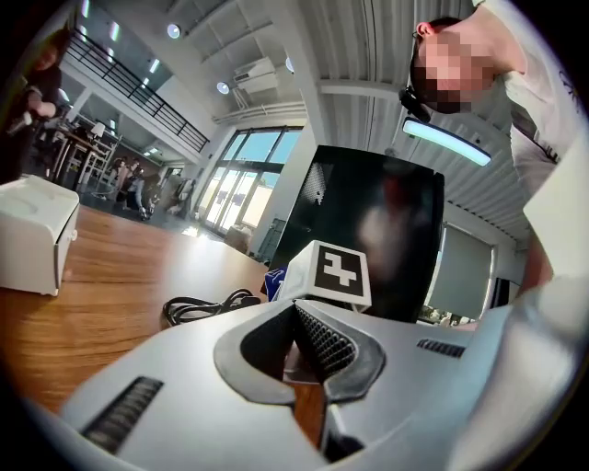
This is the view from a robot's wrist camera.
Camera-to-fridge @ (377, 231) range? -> 0.29 m
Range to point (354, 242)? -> 0.30 m
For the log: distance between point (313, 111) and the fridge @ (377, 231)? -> 2.07 m
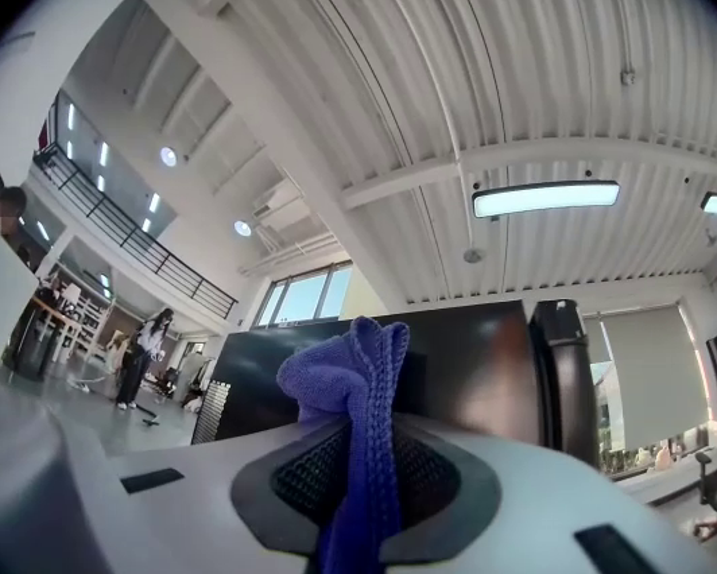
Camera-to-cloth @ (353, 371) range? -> 0.10 m
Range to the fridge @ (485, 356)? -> 0.10 m
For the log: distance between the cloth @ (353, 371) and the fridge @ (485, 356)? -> 0.07 m
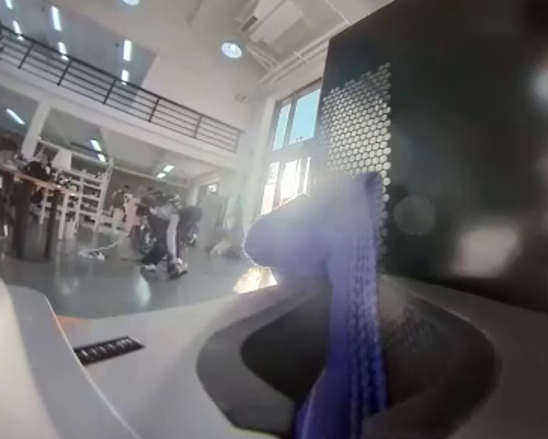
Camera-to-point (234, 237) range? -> 6.32 m
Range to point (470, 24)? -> 0.06 m
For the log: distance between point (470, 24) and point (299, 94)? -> 6.61 m
